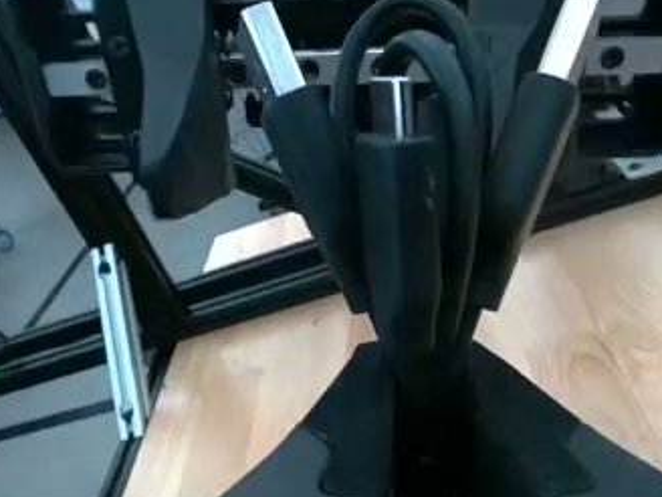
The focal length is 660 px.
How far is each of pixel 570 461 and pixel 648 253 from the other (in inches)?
15.62

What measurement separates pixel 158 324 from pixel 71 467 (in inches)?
57.41

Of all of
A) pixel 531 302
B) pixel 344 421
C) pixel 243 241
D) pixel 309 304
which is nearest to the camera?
pixel 344 421

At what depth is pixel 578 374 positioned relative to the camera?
35.5 centimetres

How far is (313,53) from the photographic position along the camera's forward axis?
178 millimetres

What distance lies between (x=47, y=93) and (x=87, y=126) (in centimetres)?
1.5

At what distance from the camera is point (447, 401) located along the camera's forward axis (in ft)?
0.287

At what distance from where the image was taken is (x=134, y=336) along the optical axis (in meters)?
0.496

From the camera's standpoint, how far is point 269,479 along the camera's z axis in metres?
0.062

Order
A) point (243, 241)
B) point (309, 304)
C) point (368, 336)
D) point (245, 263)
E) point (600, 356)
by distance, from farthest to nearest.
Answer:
point (243, 241), point (245, 263), point (309, 304), point (368, 336), point (600, 356)

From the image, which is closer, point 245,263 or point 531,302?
point 531,302

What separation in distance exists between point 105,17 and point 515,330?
12.39 inches

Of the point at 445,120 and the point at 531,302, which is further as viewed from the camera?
the point at 531,302

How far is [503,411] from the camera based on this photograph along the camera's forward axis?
0.256 feet

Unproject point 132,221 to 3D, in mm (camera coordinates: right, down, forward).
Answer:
(-154, -21, 508)

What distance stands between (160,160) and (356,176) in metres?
0.065

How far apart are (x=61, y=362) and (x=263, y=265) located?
0.642 ft

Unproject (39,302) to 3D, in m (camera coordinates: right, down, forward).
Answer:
(-1.259, 0.233, 2.830)

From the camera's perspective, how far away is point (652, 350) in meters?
0.350

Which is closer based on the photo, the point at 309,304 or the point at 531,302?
the point at 531,302

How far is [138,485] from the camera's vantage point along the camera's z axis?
1.373 ft

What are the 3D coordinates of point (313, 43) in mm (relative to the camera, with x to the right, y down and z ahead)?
(-5, -58, 186)

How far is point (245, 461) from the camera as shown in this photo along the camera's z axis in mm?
400
